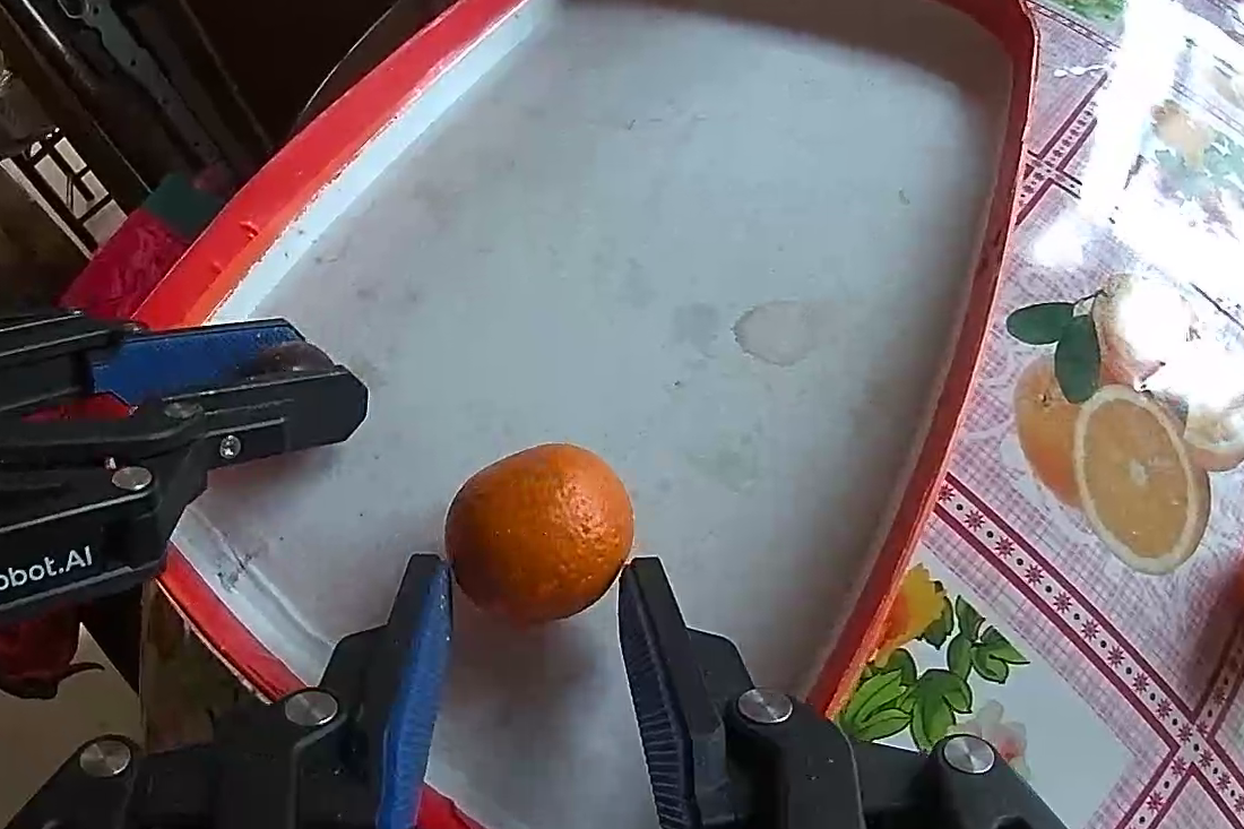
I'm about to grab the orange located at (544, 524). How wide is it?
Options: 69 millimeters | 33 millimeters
33 millimeters
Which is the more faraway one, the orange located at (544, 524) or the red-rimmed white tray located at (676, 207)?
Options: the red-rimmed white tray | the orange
the red-rimmed white tray
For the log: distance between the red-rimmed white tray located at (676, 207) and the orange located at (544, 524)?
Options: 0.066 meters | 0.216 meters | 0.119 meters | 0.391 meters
0.119 meters
